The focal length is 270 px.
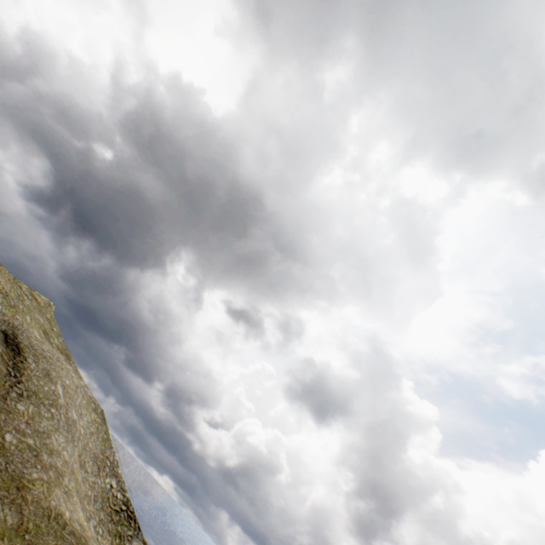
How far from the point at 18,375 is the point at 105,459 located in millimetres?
21511

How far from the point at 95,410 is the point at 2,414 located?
26.6m

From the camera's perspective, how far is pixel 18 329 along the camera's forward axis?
3200 centimetres

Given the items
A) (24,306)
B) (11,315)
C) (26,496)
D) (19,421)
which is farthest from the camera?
(24,306)

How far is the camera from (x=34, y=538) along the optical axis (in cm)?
1662

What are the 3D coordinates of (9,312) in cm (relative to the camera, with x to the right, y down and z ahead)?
(-3266, 492, 3388)

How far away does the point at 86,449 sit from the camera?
113 ft

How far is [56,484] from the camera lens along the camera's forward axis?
21.5 m

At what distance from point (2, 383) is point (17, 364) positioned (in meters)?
4.13

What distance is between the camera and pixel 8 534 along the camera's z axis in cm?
1573

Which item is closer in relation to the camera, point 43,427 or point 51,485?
point 51,485

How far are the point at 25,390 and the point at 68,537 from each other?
45.3ft

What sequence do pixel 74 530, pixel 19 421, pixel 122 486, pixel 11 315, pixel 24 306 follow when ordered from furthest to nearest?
pixel 24 306, pixel 122 486, pixel 11 315, pixel 19 421, pixel 74 530

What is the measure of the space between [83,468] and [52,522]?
16.5 m

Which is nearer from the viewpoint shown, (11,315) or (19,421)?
(19,421)

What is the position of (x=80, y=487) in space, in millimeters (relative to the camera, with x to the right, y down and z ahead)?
(-19984, 22377, 28359)

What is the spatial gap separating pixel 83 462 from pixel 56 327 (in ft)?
114

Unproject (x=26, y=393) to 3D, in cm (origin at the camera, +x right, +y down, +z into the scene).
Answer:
(-2303, 1138, 2555)

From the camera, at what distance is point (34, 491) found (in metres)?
19.0

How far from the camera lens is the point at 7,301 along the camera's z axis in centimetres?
3438

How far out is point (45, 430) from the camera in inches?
982

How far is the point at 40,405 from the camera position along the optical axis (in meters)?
26.4

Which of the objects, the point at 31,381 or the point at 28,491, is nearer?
the point at 28,491
